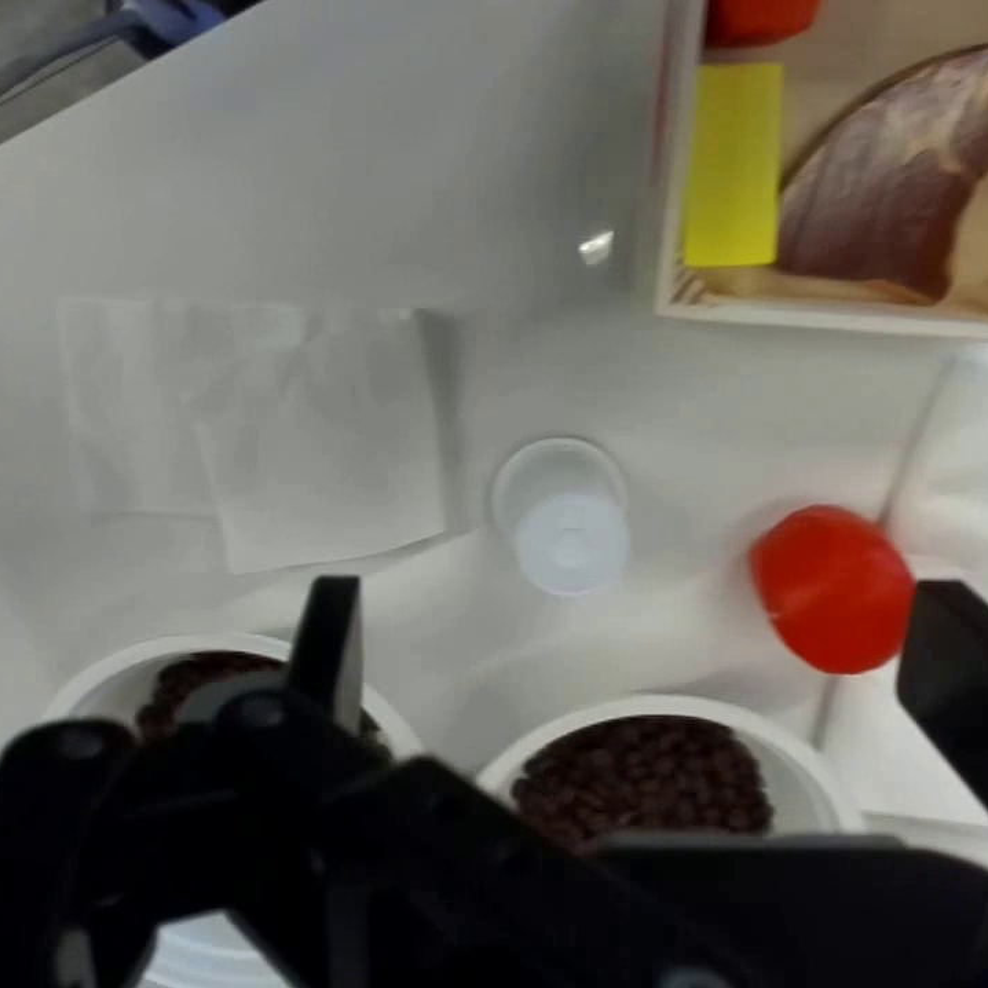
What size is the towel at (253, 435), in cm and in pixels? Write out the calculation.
True size ≈ 13.7 cm
Opposite edges: (78, 438), (439, 432)
Size in the image = √((439 − 78)² + (438 − 432)²) = 361 px
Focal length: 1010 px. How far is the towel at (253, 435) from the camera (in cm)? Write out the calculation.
Depth = focal length × true size / size in the image = 1010 × 13.7 / 361 = 38.3 cm
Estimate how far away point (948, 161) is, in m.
0.33
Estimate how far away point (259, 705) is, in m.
0.12
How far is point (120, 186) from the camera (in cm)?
35.4
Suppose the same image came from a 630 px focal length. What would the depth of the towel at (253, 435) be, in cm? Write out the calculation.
Depth = focal length × true size / size in the image = 630 × 13.7 / 361 = 23.9 cm
